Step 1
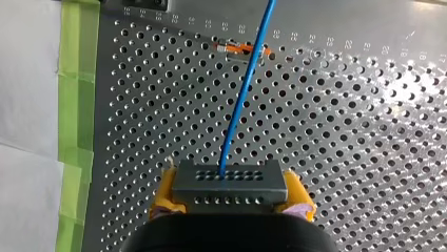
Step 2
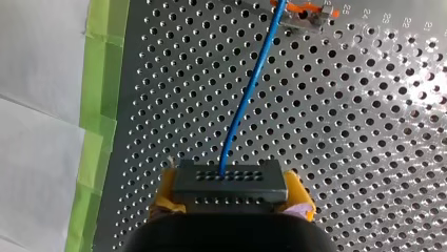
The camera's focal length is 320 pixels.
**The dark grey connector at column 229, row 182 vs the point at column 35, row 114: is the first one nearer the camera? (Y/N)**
Y

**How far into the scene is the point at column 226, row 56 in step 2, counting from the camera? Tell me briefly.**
It's 36.1cm away.

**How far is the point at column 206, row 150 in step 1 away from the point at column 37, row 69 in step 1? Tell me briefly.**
My estimate is 24.4cm.

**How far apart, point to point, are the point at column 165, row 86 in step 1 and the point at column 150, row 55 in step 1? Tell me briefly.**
Somewhere around 4.2cm.

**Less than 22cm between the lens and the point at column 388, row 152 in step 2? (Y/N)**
N

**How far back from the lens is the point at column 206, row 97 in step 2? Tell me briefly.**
Somewhere near 37.8cm.

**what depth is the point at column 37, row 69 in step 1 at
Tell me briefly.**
Around 41.4cm.

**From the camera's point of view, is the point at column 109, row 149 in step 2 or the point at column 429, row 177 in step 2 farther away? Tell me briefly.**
It would be the point at column 109, row 149 in step 2.

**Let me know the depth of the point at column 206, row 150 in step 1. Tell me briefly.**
About 40.6cm from the camera.

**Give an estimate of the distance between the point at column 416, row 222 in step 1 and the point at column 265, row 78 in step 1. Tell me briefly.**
About 25.6cm.

